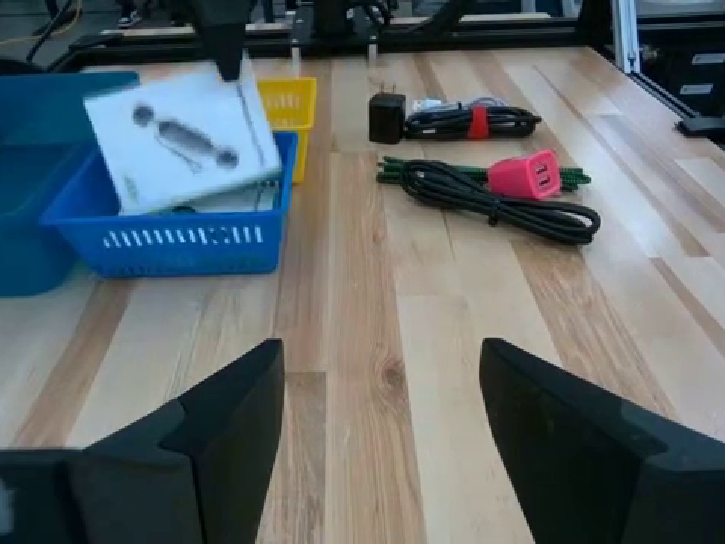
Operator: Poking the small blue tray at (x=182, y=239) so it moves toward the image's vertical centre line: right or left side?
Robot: left
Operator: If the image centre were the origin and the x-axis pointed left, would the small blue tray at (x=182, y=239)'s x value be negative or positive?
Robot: positive
